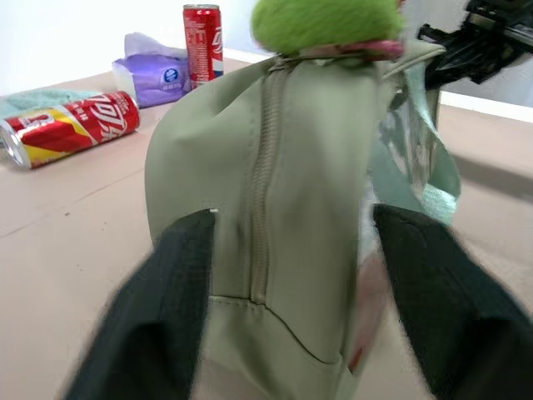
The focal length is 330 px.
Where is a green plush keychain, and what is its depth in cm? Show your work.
Position in the image: (289, 27)
Endpoints: (253, 29), (400, 29)
Apparent size = 400 - 253 = 147 px
Physical size ~ 5.1 cm
Distance = focal length * physical size / apparent size = 330 * 5.1 / 147 = 11.4 cm
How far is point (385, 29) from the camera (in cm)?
11.1
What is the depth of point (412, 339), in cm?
7.9
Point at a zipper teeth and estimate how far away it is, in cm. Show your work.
Position in the image: (275, 83)
Endpoints: (253, 301), (275, 70)
Apparent size = sqrt((275 - 253)**2 + (301 - 70)**2) = 232 px
Physical size ~ 8.9 cm
Distance = focal length * physical size / apparent size = 330 * 8.9 / 232 = 12.7 cm
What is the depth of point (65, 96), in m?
0.466
